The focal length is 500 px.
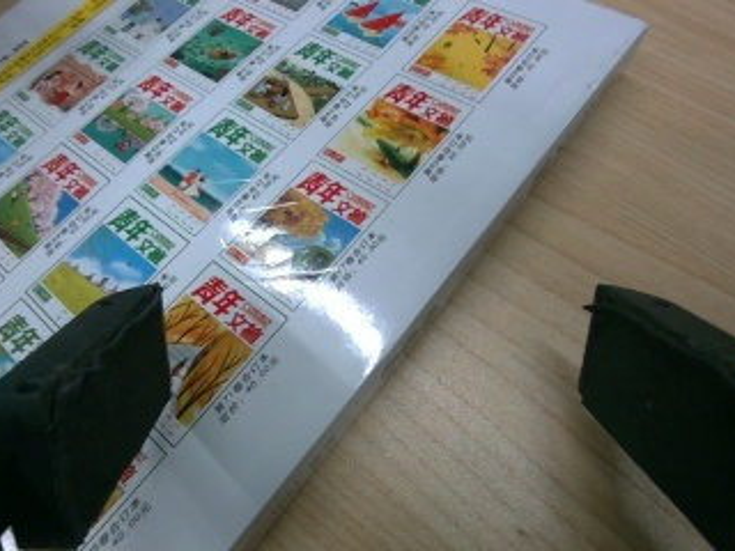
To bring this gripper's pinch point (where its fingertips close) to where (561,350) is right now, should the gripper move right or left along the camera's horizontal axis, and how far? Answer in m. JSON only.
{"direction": "right", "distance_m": 0.044}

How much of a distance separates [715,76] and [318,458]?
0.500 ft

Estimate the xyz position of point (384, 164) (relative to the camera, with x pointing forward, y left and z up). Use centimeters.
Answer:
(12.4, -0.4, 2.8)

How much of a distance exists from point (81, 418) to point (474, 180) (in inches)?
3.73

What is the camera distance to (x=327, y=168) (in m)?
0.13

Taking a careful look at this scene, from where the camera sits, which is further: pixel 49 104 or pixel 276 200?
pixel 49 104

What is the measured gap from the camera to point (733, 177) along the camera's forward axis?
13.4cm

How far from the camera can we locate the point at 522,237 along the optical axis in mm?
131

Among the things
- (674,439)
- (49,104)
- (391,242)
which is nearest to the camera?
(674,439)

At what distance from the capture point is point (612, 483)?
104 millimetres

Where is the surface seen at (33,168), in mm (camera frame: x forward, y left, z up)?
(135, 95, 30)

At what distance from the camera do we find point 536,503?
0.340ft

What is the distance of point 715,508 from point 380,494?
2.36 inches

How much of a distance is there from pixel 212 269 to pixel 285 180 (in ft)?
0.10

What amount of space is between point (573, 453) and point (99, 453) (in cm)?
9.1

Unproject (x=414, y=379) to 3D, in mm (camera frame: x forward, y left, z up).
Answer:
(117, -11, -24)

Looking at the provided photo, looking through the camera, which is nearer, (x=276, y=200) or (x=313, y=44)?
(x=276, y=200)

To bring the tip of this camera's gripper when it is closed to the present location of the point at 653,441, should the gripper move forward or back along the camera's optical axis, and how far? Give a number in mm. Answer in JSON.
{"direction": "back", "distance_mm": 37}

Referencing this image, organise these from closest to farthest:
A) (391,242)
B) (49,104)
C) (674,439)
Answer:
(674,439) → (391,242) → (49,104)

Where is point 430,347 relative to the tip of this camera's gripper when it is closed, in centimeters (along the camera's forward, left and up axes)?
(0.7, -1.4, -1.1)

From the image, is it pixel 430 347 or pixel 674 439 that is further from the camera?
pixel 430 347

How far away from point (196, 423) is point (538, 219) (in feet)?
0.32

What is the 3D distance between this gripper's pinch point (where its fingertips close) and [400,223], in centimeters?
2.0

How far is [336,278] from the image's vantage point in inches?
4.38

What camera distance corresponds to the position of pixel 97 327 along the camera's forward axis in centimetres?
7.0

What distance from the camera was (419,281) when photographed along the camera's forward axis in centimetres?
10.9

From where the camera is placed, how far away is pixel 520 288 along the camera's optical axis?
0.411ft
